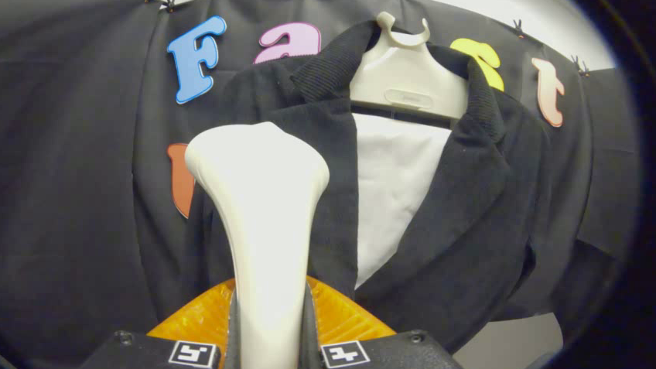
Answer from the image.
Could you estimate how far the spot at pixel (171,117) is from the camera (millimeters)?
approximately 697 mm
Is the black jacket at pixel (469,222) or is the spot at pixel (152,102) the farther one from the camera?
the spot at pixel (152,102)
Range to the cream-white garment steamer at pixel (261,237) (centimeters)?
approximately 11.7 cm
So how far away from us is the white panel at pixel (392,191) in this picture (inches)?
approximately 8.4 in
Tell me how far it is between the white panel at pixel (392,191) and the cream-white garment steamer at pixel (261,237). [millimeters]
approximately 134 mm
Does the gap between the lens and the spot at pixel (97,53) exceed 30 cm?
yes
